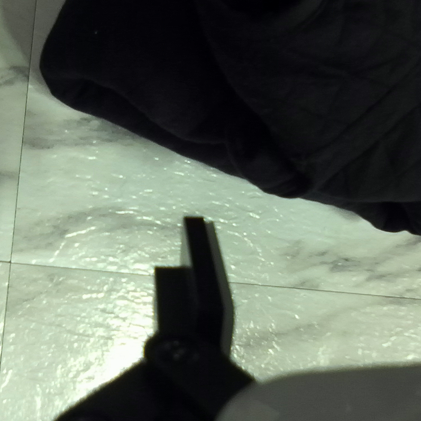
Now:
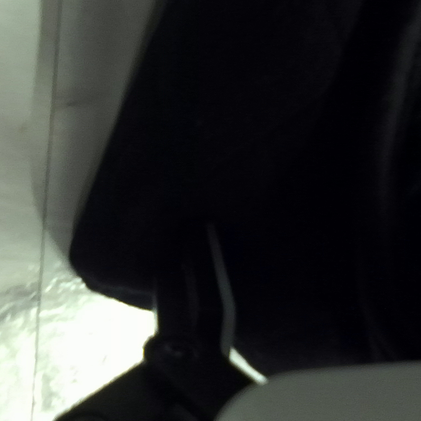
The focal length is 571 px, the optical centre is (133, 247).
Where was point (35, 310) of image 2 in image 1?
[26, 83]
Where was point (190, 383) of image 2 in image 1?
on the gripper
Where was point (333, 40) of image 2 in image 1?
out of view
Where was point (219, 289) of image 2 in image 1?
on the gripper
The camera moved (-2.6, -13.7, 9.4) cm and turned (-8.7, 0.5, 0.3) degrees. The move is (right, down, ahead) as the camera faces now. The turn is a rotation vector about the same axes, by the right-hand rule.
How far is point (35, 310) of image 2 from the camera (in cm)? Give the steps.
In image 1: (26, 83)
Lens distortion: small
Corrected for the turn = (26, 83) rotated by (8.7, -0.5, -0.3) degrees = (13, -16)
Disparity in y = -16 - 310 = -326 px
Pixels from centre = -16 - 247 = -263 px
Depth = (focal length · move down - pixels from centre · move ahead) / disparity = (571 · (-13.7) - (-263) · 9.4) / (-326) = (-7822.7 - (-2472.2)) / (-326) = -5350.5 / (-326) = 16.4 cm
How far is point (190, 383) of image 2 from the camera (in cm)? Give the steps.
In image 1: it moves with the camera, so can't triangulate
Depth by eye ≈ 9.5 cm
